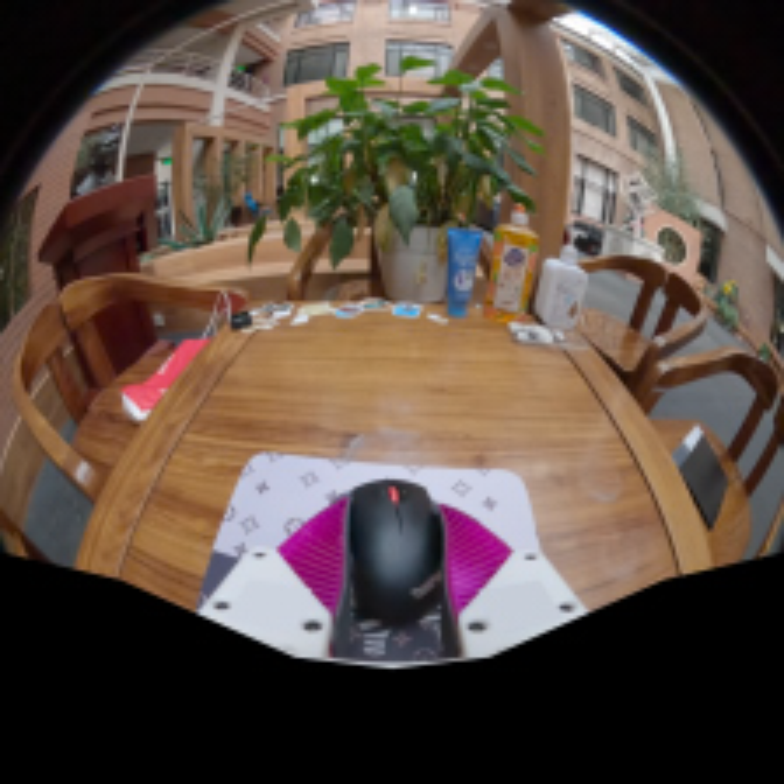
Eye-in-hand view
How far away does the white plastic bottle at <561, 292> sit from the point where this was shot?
Approximately 0.488 metres
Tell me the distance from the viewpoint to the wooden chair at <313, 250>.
Approximately 0.935 metres
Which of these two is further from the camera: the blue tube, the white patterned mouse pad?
The blue tube
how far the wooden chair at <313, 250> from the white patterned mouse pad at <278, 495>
Approximately 0.914 metres
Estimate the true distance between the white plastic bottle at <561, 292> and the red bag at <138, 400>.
Approximately 0.883 metres
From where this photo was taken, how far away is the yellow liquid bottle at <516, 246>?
Approximately 0.447 metres
